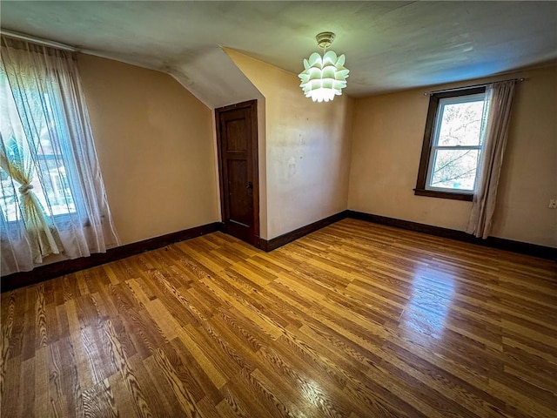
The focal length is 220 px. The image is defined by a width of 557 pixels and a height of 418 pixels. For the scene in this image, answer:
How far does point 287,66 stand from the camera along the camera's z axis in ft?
8.78

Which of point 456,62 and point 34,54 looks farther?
point 456,62

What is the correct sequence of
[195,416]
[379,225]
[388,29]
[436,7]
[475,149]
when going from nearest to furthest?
[195,416] → [436,7] → [388,29] → [475,149] → [379,225]

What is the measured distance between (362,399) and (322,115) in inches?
136

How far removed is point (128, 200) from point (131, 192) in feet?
0.36

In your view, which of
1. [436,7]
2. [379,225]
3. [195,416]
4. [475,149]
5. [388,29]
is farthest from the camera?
[379,225]

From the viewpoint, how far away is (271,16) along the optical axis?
1647 mm

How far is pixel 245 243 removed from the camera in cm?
338

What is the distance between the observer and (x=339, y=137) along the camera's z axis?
13.3ft

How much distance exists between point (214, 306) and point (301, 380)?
38.8 inches

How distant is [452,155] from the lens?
3412 mm

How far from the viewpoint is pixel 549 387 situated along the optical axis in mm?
1333

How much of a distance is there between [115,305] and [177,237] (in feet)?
4.60

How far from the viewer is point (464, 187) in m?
3.38

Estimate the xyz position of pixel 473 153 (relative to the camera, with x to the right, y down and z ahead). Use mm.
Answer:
(2854, -807, 3234)

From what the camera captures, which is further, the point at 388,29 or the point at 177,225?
the point at 177,225

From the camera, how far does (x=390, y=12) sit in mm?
1583

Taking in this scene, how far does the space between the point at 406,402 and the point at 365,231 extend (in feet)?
9.37

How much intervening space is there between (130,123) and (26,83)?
86 cm

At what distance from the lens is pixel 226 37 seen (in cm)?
196

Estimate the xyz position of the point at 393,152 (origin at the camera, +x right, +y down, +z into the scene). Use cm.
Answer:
(205, -100, 393)

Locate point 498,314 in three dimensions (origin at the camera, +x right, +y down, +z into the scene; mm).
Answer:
(1902, 915, 1917)

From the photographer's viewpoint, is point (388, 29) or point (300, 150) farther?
point (300, 150)
